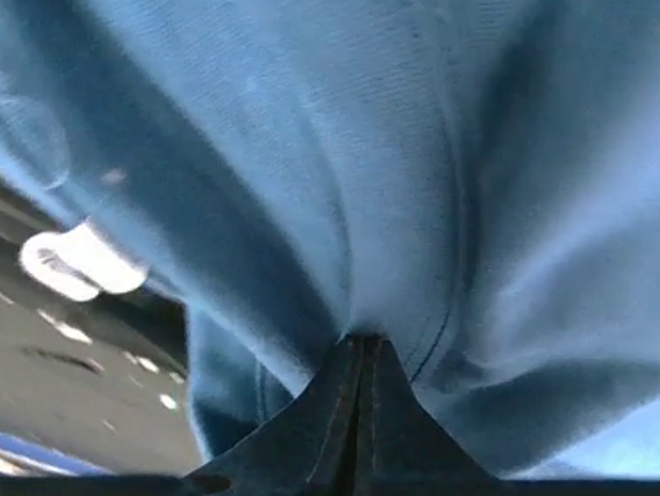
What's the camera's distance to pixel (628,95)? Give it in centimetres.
Maybe 9.3 cm.
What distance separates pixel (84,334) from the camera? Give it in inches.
Looks like 6.1 in.
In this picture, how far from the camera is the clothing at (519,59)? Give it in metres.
Approximately 0.097 m.
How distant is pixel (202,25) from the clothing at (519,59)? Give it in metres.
About 0.044 m, straight-line.
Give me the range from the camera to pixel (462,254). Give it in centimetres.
Roughly 12.1 cm.
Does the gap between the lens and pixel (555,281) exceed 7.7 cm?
yes
